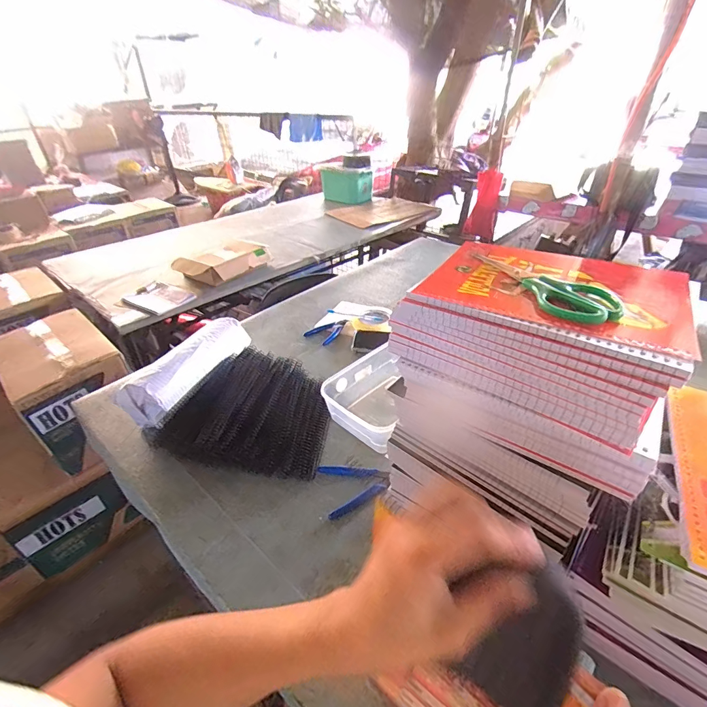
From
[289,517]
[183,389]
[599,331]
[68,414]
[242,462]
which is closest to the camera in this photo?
[599,331]

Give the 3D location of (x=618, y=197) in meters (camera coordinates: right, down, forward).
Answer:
(1.174, -0.693, 1.710)

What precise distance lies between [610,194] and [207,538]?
2026 millimetres

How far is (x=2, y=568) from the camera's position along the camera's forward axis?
1189 millimetres

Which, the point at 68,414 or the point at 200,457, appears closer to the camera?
the point at 200,457

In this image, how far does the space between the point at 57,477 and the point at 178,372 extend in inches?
34.32

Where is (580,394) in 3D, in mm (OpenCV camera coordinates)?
(156, 29, 265)

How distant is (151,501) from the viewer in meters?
0.588

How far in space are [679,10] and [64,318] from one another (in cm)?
261.7

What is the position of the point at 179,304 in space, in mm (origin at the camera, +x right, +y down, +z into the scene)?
(-647, -181, 1434)

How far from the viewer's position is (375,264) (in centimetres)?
128.1

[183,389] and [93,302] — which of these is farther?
[93,302]

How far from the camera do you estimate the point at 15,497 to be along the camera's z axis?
120.5 cm

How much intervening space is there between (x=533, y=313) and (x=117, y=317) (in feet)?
4.887

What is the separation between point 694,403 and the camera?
1.163 feet

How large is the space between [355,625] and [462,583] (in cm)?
6.9

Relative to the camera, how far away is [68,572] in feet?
4.395

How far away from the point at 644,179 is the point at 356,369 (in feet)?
5.762

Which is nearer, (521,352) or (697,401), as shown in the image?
(521,352)

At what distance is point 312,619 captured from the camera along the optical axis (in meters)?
0.247

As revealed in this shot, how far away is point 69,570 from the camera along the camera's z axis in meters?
1.336

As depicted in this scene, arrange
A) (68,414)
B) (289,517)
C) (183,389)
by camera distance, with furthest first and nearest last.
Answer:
(68,414) → (183,389) → (289,517)

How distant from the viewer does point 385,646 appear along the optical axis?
0.214 meters
